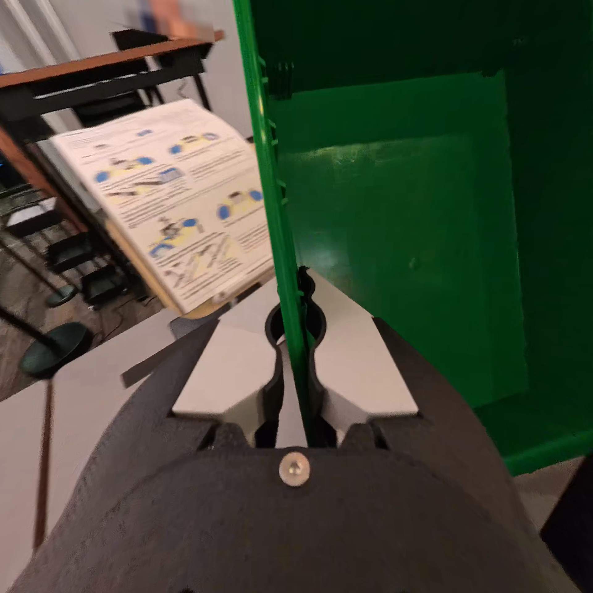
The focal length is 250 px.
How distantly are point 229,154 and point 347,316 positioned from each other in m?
0.503

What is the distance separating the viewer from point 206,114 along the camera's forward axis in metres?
0.527

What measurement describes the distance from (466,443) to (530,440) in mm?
174

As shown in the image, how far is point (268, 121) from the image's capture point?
109 millimetres

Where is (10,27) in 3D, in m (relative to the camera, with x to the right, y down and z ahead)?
(-2.902, -2.730, 2.526)

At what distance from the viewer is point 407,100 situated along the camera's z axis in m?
0.183

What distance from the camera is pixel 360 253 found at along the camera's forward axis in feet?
0.610

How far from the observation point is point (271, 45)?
5.72 inches

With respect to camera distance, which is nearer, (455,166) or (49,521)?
(455,166)

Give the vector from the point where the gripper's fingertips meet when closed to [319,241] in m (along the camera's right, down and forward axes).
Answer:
(0.017, -0.025, 0.030)

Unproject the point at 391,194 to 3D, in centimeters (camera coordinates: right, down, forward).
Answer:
(7.1, -7.6, 18.6)

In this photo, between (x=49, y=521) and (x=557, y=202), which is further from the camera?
(x=49, y=521)

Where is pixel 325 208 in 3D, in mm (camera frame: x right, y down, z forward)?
(21, -64, 181)

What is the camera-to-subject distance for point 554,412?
0.608 feet

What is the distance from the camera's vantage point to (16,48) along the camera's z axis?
8.527 feet

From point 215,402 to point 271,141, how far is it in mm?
103

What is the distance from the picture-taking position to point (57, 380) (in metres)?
0.580

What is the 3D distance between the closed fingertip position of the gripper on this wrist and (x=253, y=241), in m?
0.337

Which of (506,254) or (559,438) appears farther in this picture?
(506,254)

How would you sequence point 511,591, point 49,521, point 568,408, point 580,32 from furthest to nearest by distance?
point 49,521 > point 568,408 > point 580,32 > point 511,591

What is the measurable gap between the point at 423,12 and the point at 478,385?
0.258m

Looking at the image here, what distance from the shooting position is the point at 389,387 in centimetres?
6.9

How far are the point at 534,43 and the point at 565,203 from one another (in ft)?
0.354

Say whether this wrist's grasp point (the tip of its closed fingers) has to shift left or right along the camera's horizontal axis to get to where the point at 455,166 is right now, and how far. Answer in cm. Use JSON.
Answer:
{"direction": "right", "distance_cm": 12.1}

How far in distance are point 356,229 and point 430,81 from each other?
12.2 centimetres

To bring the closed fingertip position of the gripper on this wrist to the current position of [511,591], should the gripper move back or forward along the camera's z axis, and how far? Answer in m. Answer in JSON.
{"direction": "back", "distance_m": 0.116}

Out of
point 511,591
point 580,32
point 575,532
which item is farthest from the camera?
point 575,532
